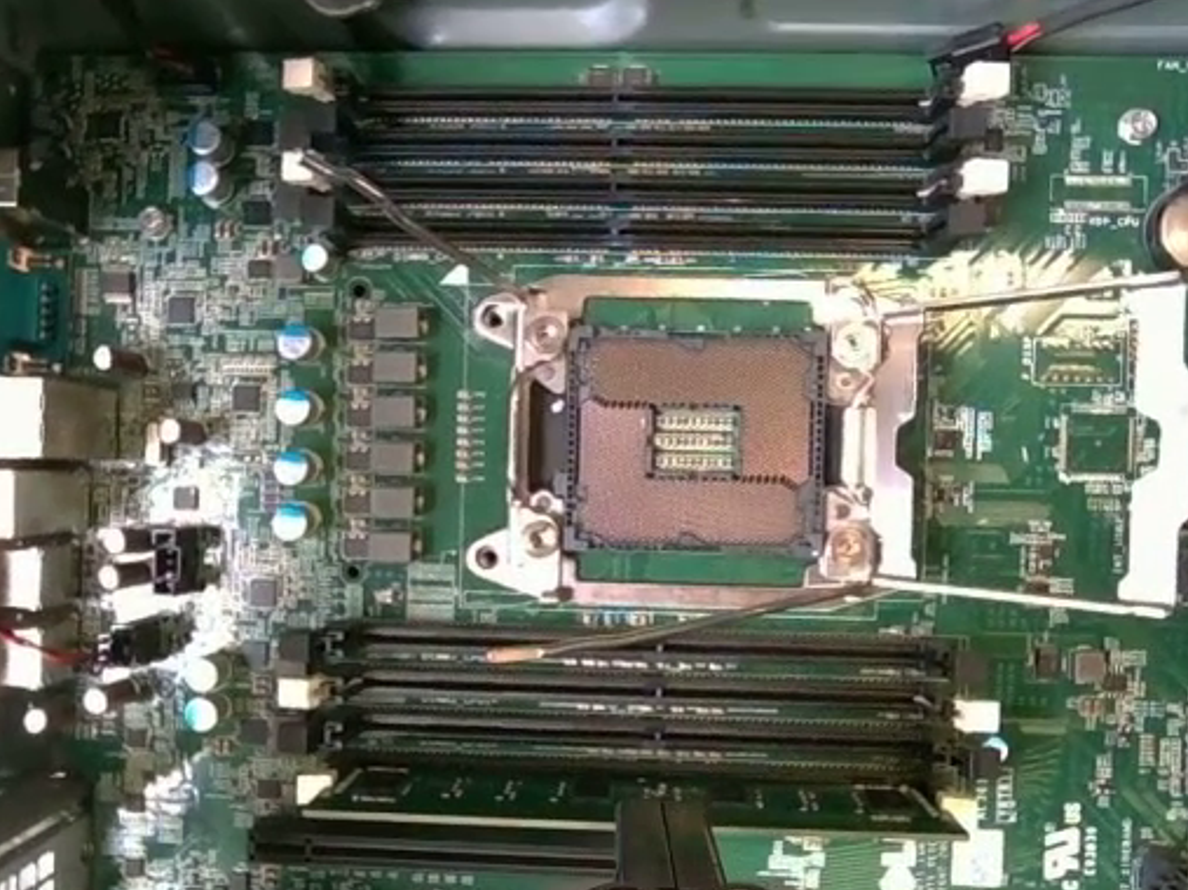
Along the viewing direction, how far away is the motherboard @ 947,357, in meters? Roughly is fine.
0.21 m
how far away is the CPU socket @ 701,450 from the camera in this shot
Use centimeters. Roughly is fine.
21 cm
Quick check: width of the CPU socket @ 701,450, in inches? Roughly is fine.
3 in
